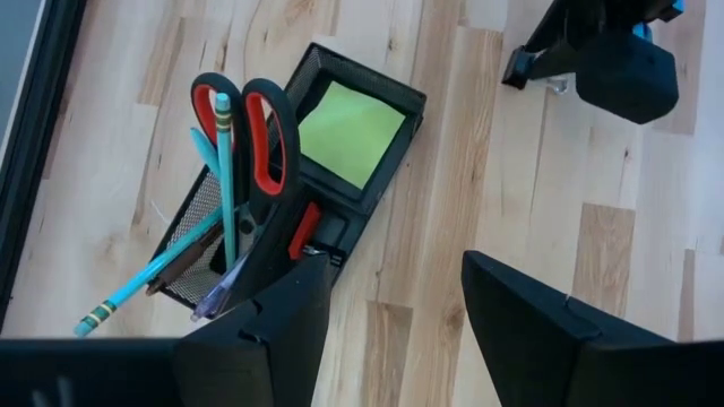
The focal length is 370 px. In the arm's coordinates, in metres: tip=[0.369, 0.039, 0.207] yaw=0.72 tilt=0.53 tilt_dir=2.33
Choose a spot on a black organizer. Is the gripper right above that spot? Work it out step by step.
Black organizer: pixel (390, 153)
Spot straight below the gripper: (382, 272)
Error right in the picture: about 0.008 m
Error up in the picture: about 0.101 m
Picture right, in the arm's axes = (cos(yaw), sin(yaw)) = (cos(0.72), sin(0.72)) = (0.752, 0.659)
Picture up, in the arm's axes = (-sin(yaw), cos(yaw)) = (-0.659, 0.752)
Move = error right * picture right + error up * picture up = 0.008 * (0.752, 0.659) + 0.101 * (-0.659, 0.752) = (-0.061, 0.081) m
New position = tip + move = (0.369, 0.039) + (-0.061, 0.081) = (0.308, 0.120) m
Length of the move = sqrt((-0.061)^2 + 0.081^2) = 0.101 m
Lined up (within 0.02 m)? 0.101 >= 0.02, so no
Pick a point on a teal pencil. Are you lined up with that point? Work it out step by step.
Teal pencil: pixel (223, 170)
Spot straight below the gripper: (382, 272)
Error right in the picture: about -0.097 m
Error up in the picture: about 0.060 m
Picture right, in the arm's axes = (cos(yaw), sin(yaw)) = (cos(0.72), sin(0.72)) = (0.752, 0.659)
Picture up, in the arm's axes = (-sin(yaw), cos(yaw)) = (-0.659, 0.752)
Move = error right * picture right + error up * picture up = -0.097 * (0.752, 0.659) + 0.060 * (-0.659, 0.752) = (-0.112, -0.019) m
New position = tip + move = (0.369, 0.039) + (-0.112, -0.019) = (0.257, 0.020) m
Length of the move = sqrt((-0.112)^2 + (-0.019)^2) = 0.114 m
Lined up (within 0.02 m)? 0.114 >= 0.02, so no
